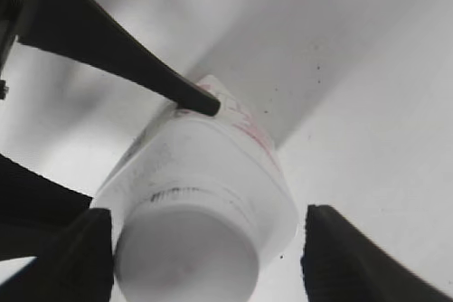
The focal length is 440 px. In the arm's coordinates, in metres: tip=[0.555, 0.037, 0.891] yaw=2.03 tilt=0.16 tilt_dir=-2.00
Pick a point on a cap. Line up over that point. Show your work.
Cap: at (186, 268)
Where the gripper would land: (210, 241)
Error right in the picture: about -0.004 m
Error up in the picture: about -0.001 m
Picture right, in the arm's axes = (cos(yaw), sin(yaw)) = (cos(2.03), sin(2.03)) = (-0.443, 0.896)
Picture up, in the arm's axes = (-sin(yaw), cos(yaw)) = (-0.896, -0.443)
Move = error right * picture right + error up * picture up = -0.004 * (-0.443, 0.896) + (-0.001) * (-0.896, -0.443) = (0.003, -0.003) m
Target = tip + move = (0.555, 0.037) + (0.003, -0.003) = (0.558, 0.034) m
Distance to move = sqrt(0.003^2 + (-0.003)^2) = 0.004 m
Lined up before the move (within 0.02 m)? 0.004 < 0.02, so yes
